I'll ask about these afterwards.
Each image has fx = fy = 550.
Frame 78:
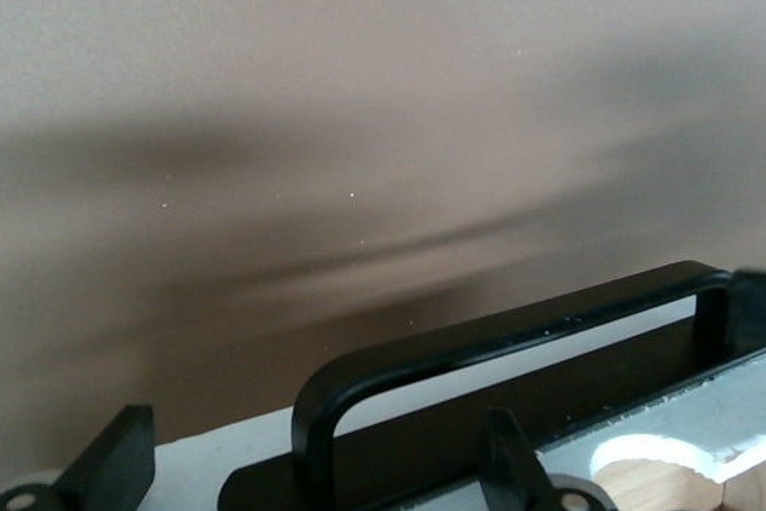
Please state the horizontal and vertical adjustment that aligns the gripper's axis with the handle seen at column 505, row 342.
5.6 cm right and 2.3 cm up

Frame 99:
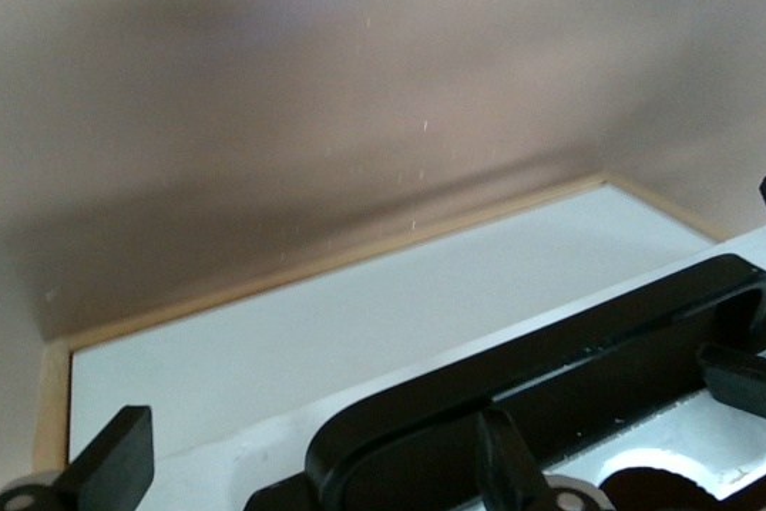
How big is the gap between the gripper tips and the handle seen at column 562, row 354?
7.4 cm

